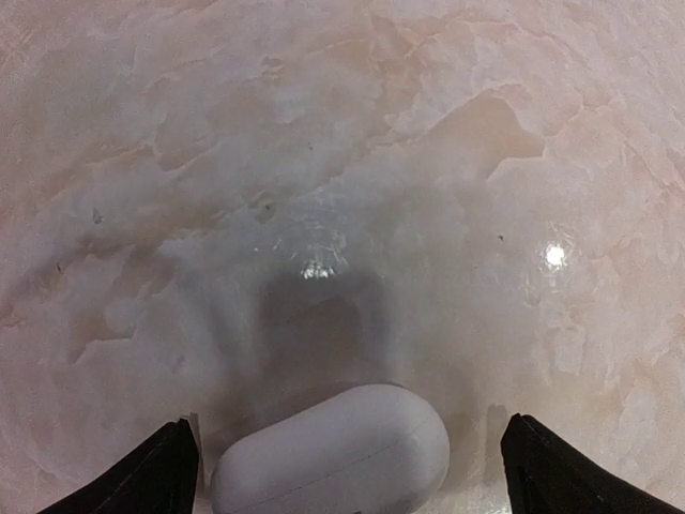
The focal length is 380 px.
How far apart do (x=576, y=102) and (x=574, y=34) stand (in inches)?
1.61

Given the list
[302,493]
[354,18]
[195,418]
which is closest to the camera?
[302,493]

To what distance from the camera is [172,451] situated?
8.3 centimetres

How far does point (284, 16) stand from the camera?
12.1 cm

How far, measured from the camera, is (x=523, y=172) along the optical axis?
117mm

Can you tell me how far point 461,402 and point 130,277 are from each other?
0.110 m

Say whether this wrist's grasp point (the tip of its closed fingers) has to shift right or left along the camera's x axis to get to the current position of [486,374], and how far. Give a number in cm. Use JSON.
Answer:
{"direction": "right", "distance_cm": 4.3}

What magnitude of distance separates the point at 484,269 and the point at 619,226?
6.3 cm

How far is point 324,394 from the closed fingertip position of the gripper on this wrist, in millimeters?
17

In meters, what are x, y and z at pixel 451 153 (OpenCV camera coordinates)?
(0.035, -0.034, 0.116)

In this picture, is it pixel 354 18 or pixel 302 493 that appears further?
pixel 354 18

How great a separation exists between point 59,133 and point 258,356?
11.3 centimetres

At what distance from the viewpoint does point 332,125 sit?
11.5 centimetres

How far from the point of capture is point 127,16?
0.118 m

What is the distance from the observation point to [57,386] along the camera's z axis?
0.099 meters

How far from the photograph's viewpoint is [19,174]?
0.108 metres

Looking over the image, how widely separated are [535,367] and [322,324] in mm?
71

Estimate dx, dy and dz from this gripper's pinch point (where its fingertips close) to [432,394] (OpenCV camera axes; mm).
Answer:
(26, -10, 12)

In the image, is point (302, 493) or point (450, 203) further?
point (450, 203)

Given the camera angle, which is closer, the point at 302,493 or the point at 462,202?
the point at 302,493

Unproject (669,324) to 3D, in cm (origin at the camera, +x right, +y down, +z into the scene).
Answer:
(13.5, 2.8, 11.4)

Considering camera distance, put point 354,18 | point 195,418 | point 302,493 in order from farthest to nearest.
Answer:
point 354,18 > point 195,418 > point 302,493

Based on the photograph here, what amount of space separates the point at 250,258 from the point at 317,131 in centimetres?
4.5

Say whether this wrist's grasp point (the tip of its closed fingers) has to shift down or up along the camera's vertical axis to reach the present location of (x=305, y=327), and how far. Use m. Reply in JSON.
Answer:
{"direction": "up", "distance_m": 0.031}

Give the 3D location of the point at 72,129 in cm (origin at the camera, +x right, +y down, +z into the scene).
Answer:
(-10.2, -4.8, 11.1)

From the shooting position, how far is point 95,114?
0.368 ft

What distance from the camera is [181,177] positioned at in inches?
4.36
